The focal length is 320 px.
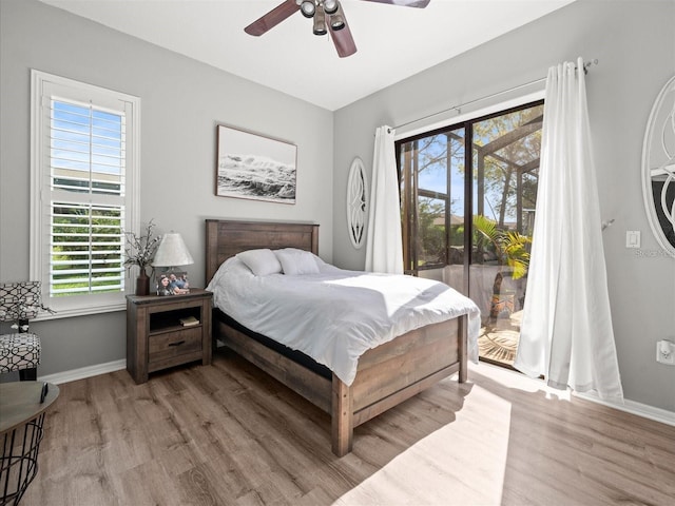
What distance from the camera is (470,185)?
314 cm

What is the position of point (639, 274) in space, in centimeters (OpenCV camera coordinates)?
(200, 14, 215)

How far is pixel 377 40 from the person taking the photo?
2.88 meters

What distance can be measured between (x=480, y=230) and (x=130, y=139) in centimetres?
327

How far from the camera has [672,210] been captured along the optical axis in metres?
2.01

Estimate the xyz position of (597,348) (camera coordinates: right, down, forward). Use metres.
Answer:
(1.75, 0.64, 2.19)

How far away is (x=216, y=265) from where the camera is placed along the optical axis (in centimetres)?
331

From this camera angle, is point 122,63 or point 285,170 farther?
point 285,170

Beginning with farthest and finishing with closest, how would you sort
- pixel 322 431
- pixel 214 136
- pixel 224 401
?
pixel 214 136 → pixel 224 401 → pixel 322 431

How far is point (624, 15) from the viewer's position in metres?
2.18

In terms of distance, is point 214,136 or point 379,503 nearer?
point 379,503

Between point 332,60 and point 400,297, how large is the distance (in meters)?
2.50

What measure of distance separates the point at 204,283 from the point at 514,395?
9.55 ft

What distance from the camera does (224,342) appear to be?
119 inches

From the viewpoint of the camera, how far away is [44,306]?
246cm

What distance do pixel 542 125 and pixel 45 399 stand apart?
3.51m

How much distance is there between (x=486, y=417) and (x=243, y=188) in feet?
10.1

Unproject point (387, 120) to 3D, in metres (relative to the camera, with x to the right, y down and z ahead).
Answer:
(0.58, -1.54, 3.77)

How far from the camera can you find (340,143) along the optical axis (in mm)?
4395

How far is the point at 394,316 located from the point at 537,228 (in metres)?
1.45

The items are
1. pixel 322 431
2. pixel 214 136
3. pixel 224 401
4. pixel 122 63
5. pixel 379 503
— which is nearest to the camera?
pixel 379 503

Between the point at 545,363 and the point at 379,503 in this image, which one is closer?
the point at 379,503

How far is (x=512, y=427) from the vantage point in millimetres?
1975
